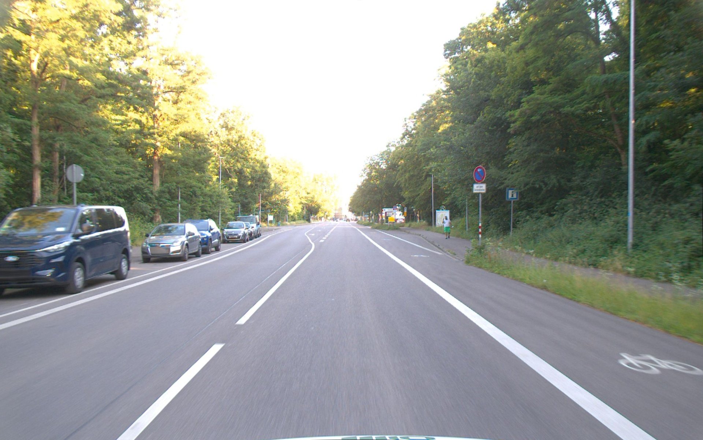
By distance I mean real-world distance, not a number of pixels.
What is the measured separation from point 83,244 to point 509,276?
36.7 feet

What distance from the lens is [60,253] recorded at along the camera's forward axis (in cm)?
1277

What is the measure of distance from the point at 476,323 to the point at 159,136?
4054 centimetres

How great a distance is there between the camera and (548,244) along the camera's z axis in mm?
24794

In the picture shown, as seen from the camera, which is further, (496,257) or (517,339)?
(496,257)

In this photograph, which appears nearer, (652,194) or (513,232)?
(652,194)

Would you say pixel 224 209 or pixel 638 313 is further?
pixel 224 209

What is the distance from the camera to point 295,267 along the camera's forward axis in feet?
63.4

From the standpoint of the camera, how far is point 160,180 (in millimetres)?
45256

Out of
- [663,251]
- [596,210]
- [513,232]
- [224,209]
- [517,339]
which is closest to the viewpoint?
[517,339]

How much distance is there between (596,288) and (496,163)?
24.6m

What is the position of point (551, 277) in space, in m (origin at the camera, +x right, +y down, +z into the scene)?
(4.53, 1.36, 13.78)

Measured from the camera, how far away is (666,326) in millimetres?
8898

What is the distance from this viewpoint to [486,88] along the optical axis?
3554cm

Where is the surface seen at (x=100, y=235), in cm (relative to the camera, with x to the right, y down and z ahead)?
(-639, 45, 1473)

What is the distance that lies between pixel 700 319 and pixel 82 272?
40.1 ft

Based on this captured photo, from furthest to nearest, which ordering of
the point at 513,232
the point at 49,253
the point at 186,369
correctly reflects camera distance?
1. the point at 513,232
2. the point at 49,253
3. the point at 186,369

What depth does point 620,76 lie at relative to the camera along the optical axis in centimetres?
2149

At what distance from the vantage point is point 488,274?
1799 centimetres

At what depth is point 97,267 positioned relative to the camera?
14.2 metres

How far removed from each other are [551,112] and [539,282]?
51.7 feet

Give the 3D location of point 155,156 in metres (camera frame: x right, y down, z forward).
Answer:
(-15.36, -4.35, 45.04)

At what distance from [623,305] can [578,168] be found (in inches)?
825
